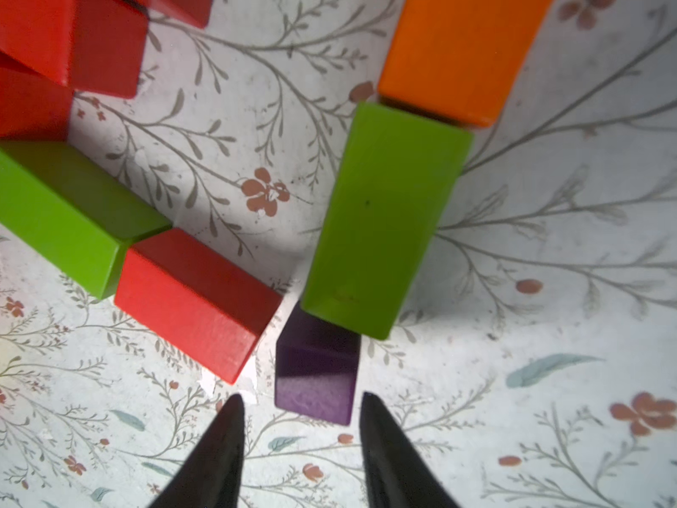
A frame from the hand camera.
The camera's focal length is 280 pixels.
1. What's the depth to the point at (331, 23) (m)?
About 0.093 m from the camera.
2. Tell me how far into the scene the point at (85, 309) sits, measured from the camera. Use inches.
Approximately 5.7 in.
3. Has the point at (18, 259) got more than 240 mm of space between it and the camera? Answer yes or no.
No
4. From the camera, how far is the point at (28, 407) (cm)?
18.0 cm or so.
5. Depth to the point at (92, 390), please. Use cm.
About 16.4 cm from the camera.
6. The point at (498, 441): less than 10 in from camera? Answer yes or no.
Yes
